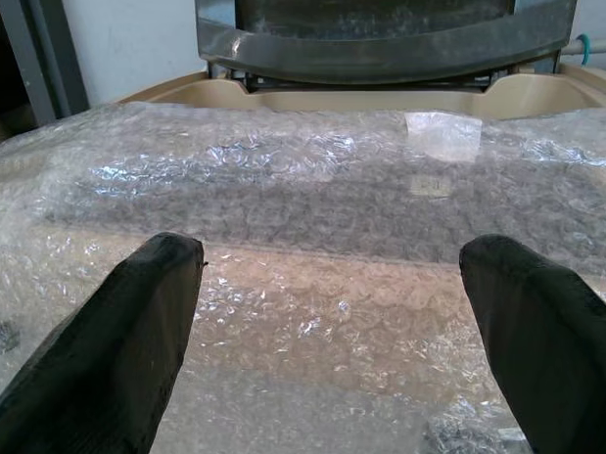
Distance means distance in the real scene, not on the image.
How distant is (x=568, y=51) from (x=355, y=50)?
0.247m

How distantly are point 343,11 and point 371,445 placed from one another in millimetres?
486

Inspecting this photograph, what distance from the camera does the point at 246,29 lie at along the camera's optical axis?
527 millimetres

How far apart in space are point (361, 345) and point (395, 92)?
437 millimetres

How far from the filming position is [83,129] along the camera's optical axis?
24.2 cm

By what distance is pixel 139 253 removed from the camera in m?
0.083

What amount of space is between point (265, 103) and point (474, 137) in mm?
407

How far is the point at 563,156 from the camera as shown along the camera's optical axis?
0.184 meters

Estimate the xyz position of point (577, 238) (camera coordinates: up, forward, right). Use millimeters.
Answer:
(-4, 156, 108)

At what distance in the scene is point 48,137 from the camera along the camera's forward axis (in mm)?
242

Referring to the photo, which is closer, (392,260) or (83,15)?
(392,260)

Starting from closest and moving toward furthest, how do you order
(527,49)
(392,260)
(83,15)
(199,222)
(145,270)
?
(145,270) < (392,260) < (199,222) < (527,49) < (83,15)

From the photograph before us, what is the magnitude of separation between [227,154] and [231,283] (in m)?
0.072

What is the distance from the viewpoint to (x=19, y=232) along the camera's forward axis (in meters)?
0.196

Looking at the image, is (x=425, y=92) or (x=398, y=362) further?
(x=425, y=92)

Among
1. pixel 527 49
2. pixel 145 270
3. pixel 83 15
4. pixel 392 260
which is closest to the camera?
pixel 145 270

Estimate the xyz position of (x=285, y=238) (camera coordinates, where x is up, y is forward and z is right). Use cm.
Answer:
(-0.5, 17.7, -0.8)

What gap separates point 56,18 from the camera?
0.835 metres

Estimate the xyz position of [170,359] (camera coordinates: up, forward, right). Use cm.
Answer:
(-2.7, 8.3, -2.7)

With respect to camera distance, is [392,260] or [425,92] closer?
[392,260]

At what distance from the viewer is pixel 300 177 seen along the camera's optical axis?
19.2cm

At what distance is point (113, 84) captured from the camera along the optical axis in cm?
84.7

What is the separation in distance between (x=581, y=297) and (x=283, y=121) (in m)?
0.177
